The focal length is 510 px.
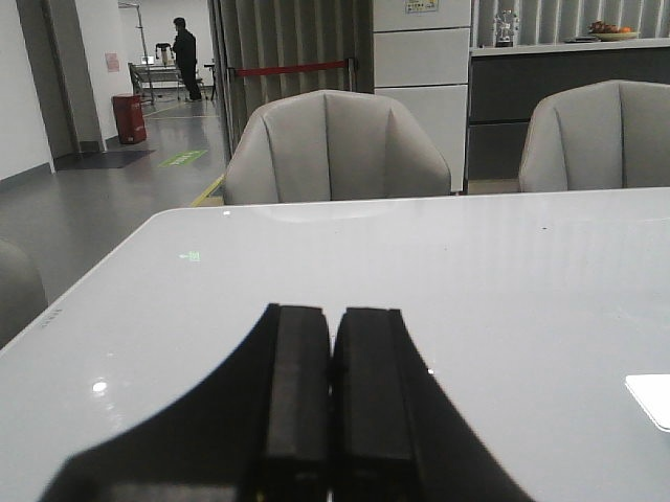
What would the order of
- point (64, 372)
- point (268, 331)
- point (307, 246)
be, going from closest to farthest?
point (268, 331) → point (64, 372) → point (307, 246)

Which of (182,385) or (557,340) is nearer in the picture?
(182,385)

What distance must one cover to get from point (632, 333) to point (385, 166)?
0.743 metres

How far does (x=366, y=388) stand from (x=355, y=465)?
16 mm

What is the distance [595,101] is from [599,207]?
37.4cm

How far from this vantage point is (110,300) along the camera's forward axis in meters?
0.591

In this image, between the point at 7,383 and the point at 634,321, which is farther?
the point at 634,321

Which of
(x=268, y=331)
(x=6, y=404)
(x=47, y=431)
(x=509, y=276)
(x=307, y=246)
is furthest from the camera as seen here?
(x=307, y=246)

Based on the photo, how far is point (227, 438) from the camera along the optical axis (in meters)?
0.071

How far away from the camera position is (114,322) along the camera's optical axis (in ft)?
1.791

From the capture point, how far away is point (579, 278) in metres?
0.585

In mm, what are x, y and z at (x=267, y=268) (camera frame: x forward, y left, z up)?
(662, 88, -52)

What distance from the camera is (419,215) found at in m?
0.824

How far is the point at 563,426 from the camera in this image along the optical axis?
0.368 meters

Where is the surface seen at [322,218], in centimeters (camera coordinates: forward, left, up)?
(84.6, 2.1, 1.6)

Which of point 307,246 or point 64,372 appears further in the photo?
point 307,246

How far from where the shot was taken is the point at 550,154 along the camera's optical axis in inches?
40.76

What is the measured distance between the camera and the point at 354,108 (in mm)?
1192

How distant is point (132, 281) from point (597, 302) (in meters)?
0.531

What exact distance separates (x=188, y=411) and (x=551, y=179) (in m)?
1.057

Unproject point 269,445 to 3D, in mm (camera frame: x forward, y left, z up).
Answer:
(75, 10, -32)

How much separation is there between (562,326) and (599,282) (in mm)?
114

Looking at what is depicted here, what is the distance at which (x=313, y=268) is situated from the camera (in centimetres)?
65.4
